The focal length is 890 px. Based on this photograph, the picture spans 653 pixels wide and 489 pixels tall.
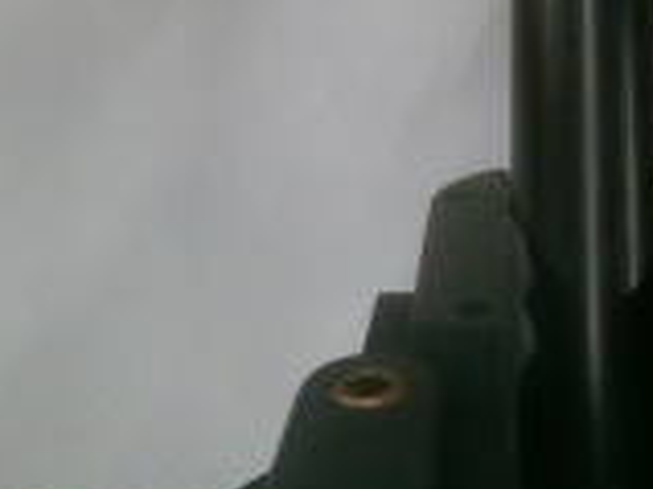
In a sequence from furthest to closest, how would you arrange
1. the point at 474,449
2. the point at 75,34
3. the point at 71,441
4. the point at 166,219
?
the point at 75,34, the point at 166,219, the point at 71,441, the point at 474,449

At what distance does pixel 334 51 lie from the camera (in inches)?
9.35

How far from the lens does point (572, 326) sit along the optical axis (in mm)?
82

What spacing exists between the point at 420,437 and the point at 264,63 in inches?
7.08

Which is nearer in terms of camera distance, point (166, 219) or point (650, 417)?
point (650, 417)

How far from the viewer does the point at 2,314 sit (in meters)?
0.19

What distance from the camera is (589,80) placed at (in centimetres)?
8.2

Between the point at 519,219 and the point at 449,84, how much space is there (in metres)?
0.15

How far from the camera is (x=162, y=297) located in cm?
19.5

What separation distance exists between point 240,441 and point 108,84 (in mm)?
96

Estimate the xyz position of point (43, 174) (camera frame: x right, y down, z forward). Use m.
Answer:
(-0.060, -0.016, 0.209)

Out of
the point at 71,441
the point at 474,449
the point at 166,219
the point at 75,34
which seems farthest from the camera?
the point at 75,34

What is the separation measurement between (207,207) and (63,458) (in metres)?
0.06

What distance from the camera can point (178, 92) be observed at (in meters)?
0.23

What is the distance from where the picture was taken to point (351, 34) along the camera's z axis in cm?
24.1

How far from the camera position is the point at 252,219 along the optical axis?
0.21 meters

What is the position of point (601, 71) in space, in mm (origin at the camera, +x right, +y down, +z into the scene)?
(26, -16, 82)

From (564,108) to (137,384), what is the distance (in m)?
0.12

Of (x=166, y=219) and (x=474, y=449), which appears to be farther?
(x=166, y=219)

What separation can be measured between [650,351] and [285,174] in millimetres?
142

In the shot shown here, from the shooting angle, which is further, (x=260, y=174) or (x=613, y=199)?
(x=260, y=174)

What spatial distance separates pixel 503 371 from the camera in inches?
2.88

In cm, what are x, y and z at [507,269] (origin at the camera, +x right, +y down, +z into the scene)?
(1.7, 0.2, 8.1)
